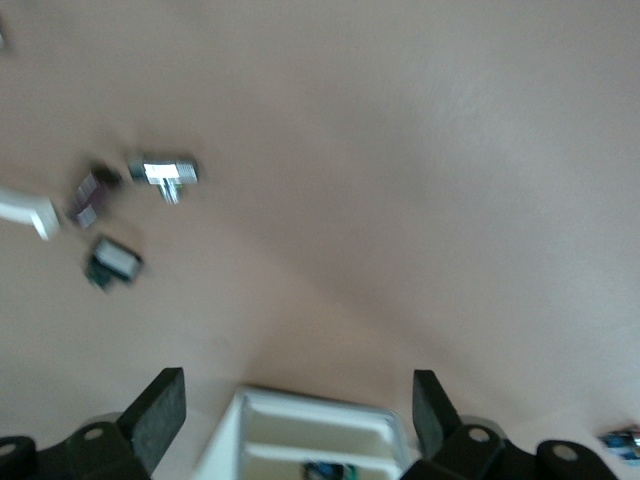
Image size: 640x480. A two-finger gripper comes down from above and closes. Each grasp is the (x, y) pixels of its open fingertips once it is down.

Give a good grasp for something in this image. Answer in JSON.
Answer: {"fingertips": [[71, 176], [119, 205]]}

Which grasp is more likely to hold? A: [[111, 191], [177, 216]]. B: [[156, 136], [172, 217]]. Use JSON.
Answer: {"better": "B", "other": "misses"}

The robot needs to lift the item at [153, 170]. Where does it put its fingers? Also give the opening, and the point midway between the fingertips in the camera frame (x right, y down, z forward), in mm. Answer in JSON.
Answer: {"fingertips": [[158, 147], [174, 207]], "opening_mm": 65, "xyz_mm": [-150, -62, 370]}

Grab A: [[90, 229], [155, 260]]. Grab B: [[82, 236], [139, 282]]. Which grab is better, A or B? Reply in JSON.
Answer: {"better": "B", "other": "slips"}

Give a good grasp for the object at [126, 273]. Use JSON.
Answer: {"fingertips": [[80, 249], [144, 277]]}

